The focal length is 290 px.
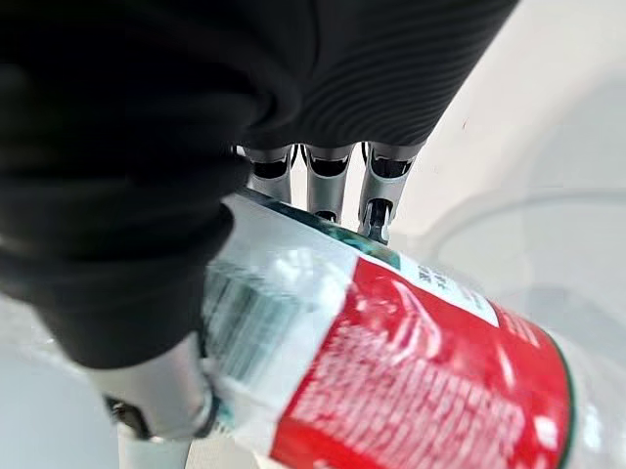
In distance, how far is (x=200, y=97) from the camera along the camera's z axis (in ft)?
0.139

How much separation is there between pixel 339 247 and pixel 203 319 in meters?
0.044

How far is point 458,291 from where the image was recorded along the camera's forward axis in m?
0.095

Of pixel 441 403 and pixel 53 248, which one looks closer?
pixel 53 248

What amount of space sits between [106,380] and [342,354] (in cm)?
5.2

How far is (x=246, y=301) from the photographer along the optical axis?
7.5 centimetres

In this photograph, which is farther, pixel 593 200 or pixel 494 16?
pixel 593 200

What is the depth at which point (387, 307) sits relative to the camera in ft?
0.259

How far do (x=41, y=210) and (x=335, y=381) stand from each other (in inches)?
2.60

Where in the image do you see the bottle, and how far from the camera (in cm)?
(391,371), 7.3 cm

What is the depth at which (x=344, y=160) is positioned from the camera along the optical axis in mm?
119

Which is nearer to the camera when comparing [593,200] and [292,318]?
[292,318]

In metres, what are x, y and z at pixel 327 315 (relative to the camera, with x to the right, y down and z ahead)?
(0.006, 0.018, 0.075)

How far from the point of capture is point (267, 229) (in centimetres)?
8.8

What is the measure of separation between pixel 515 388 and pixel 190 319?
0.265 ft

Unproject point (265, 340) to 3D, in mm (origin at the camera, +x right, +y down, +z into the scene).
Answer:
(-10, 23, 73)

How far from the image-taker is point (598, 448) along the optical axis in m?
0.072

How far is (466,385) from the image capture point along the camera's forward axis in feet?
0.238
